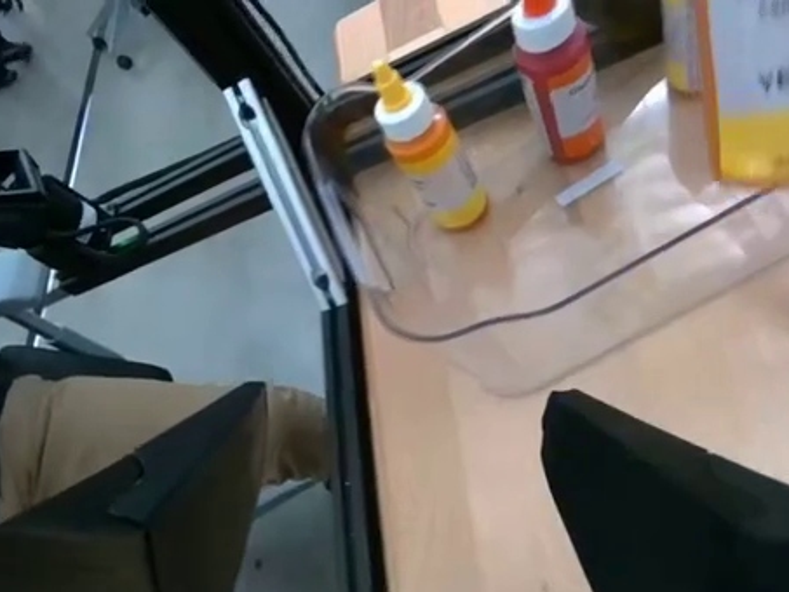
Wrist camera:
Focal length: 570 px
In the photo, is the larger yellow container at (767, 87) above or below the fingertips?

above

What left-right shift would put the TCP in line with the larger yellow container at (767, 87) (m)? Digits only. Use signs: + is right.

0.093

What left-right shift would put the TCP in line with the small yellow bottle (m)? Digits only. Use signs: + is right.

0.028

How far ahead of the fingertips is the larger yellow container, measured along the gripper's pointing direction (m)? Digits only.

0.056

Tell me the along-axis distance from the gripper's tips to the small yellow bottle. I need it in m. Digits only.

0.209

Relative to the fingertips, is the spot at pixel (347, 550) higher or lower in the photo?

lower

